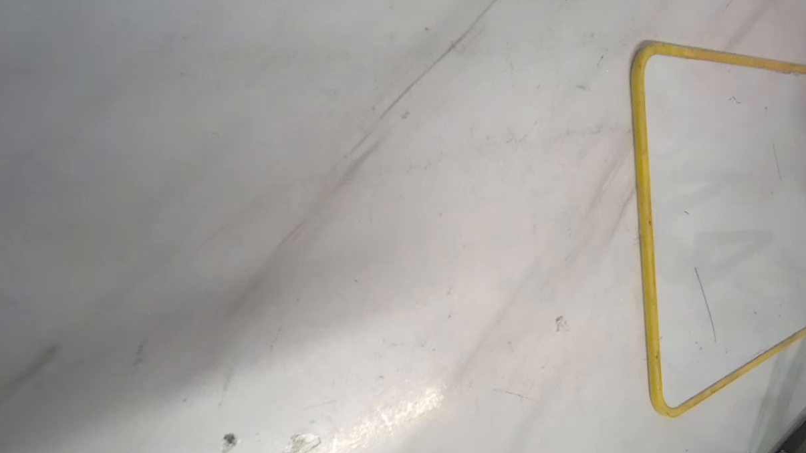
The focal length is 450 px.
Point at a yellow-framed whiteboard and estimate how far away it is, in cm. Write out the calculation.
Location: (740, 215)
Endpoints: (731, 54), (748, 371)
Apparent size = sqrt((748 - 731)^2 + (371 - 54)^2) = 317 px
Actual size: about 21.7 cm
Depth = focal length * actual size / apparent size = 450 * 21.7 / 317 = 30.8 cm
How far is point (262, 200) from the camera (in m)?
0.146
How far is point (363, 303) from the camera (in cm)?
16.7
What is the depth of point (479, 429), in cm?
20.1
